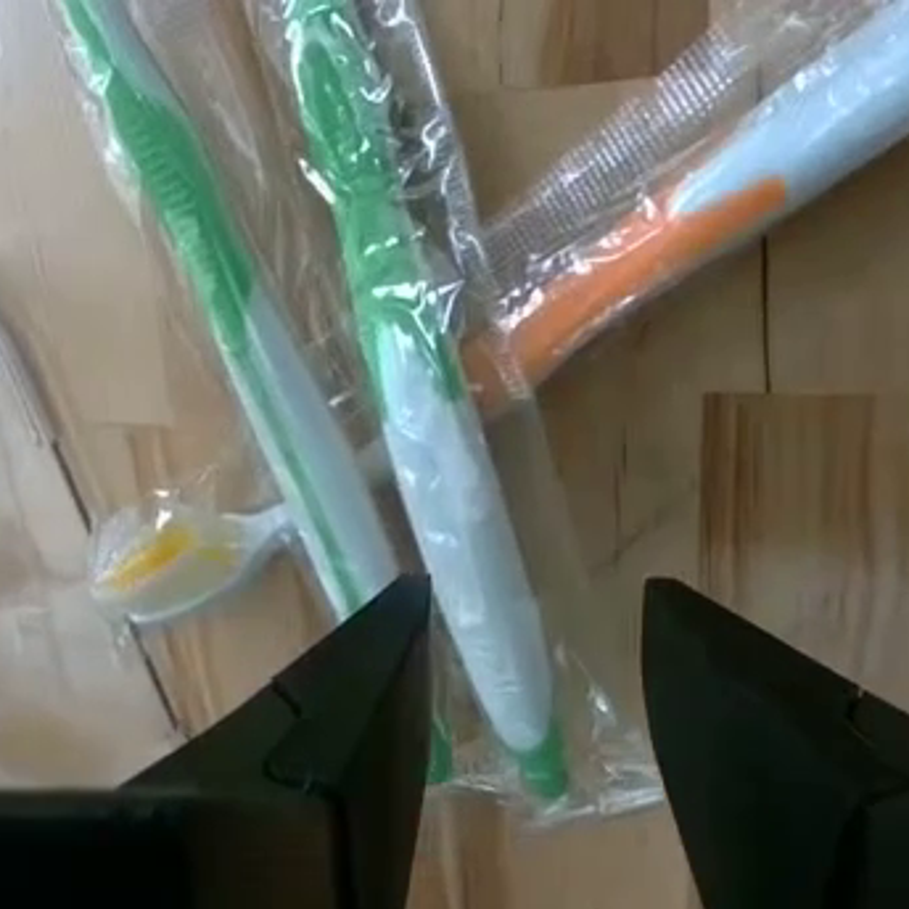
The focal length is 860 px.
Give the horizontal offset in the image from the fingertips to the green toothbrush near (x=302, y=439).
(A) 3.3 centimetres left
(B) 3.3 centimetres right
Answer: A
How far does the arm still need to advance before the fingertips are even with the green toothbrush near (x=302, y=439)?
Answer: 2.2 centimetres
